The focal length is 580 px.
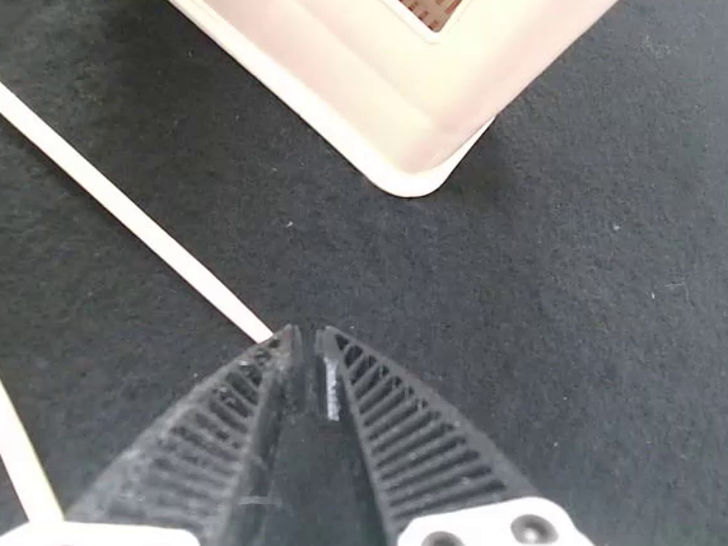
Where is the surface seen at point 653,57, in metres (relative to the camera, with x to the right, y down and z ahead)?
(0.135, -0.101, 0.274)

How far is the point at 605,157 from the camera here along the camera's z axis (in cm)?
23.3

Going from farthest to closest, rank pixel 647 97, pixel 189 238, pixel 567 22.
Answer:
pixel 647 97 > pixel 189 238 > pixel 567 22

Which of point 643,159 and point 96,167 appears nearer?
point 96,167

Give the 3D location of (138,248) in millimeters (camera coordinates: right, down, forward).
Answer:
(-61, -7, 154)

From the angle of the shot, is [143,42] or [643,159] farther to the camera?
[643,159]

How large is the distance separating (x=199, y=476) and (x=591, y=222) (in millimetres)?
176

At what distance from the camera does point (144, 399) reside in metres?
0.143

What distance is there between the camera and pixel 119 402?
14.1cm

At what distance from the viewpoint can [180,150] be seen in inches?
6.62

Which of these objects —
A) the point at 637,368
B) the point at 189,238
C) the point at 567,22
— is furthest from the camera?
the point at 637,368

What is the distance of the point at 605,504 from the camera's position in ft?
0.590

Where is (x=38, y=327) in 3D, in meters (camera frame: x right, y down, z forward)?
(-0.079, 0.013, 0.140)

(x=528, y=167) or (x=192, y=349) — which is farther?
(x=528, y=167)

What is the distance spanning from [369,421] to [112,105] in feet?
0.398

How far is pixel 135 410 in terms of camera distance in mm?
142

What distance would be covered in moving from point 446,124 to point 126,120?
0.092 metres

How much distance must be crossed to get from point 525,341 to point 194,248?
10.7 centimetres

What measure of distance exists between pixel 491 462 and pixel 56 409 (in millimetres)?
102

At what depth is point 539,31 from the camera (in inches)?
5.08

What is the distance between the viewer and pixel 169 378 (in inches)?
5.78

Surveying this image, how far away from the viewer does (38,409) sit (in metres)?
0.135

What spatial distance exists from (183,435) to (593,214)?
6.91 inches
